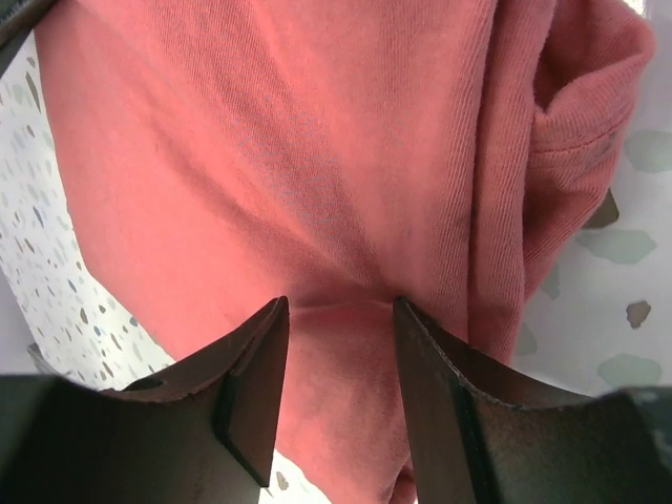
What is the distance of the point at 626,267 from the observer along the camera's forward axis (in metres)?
0.107

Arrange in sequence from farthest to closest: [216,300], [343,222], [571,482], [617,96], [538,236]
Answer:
[216,300] → [343,222] → [538,236] → [617,96] → [571,482]

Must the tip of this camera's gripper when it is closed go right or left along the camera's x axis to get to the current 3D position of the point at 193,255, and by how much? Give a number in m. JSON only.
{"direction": "left", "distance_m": 0.067}

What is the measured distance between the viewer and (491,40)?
0.091 metres

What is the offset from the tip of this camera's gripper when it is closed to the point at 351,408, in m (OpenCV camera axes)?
(0.004, 0.037, 0.001)

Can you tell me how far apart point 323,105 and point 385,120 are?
0.070 feet

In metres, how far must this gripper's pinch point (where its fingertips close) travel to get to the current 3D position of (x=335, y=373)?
0.024

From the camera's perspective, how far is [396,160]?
0.376 ft

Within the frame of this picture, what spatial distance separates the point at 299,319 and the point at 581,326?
0.308ft

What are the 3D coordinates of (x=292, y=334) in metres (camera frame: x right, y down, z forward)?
(-0.020, 0.029, 0.158)

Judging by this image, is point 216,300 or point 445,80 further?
point 216,300

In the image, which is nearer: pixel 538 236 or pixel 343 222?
pixel 538 236

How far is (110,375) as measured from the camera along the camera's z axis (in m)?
0.454

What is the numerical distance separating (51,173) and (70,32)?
17.7 cm

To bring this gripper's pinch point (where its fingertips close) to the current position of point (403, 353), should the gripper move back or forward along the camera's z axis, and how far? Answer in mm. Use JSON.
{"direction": "back", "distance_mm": 22}

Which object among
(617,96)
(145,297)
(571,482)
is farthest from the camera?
(145,297)

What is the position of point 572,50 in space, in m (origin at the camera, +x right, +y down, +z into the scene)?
(0.051, -0.047, 0.092)

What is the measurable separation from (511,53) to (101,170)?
0.203 metres

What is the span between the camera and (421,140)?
0.106m

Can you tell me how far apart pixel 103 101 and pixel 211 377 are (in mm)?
172

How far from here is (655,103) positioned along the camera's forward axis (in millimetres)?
91

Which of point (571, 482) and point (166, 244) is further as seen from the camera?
point (166, 244)

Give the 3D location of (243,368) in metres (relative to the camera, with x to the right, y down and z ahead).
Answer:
(-0.021, 0.022, 0.085)

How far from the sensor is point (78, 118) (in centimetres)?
21.0

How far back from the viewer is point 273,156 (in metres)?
0.134

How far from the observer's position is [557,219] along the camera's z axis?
103 millimetres

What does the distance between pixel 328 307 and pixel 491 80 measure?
9.2 centimetres
